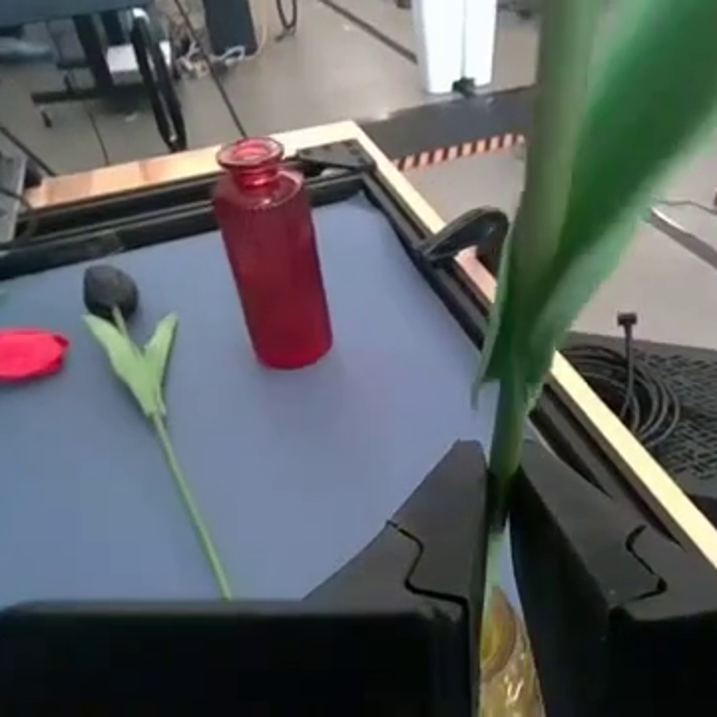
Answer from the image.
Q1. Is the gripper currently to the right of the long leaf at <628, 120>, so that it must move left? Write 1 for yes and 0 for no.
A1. 0

